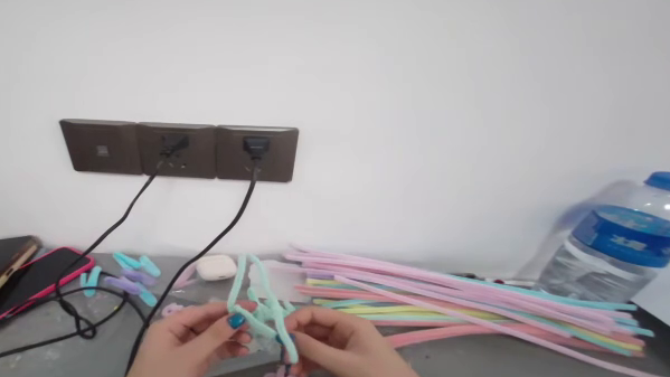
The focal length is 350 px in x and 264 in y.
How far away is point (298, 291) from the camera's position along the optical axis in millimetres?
415

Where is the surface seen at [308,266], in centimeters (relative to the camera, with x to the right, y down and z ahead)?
(-3.6, 12.9, 45.5)

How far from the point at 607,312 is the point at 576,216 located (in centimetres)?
12.4

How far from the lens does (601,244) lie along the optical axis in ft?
1.479

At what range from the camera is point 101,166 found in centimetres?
34.0

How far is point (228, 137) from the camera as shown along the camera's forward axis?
0.345m

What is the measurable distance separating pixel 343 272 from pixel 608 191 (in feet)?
0.959

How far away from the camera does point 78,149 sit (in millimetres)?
322

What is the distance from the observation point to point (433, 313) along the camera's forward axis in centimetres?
42.2

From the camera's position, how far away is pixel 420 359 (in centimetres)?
39.1

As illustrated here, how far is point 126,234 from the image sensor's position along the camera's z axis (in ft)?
1.422

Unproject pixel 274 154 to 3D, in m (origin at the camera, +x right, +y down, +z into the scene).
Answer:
(-0.064, -0.048, 0.364)

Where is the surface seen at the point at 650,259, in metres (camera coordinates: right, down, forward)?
(0.280, 0.086, 0.436)

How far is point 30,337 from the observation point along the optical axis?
309mm
